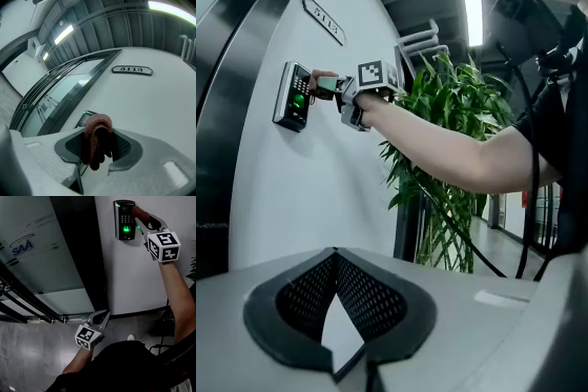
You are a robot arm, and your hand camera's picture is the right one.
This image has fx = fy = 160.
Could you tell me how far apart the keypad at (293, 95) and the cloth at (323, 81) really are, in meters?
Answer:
0.086
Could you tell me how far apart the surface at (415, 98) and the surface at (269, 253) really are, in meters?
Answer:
0.798
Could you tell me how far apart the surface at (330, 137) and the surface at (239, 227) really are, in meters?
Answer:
0.378
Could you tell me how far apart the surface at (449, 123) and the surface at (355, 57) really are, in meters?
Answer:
0.545
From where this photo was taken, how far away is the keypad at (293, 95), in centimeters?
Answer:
27.8
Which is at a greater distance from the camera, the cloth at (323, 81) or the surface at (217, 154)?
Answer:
cloth at (323, 81)
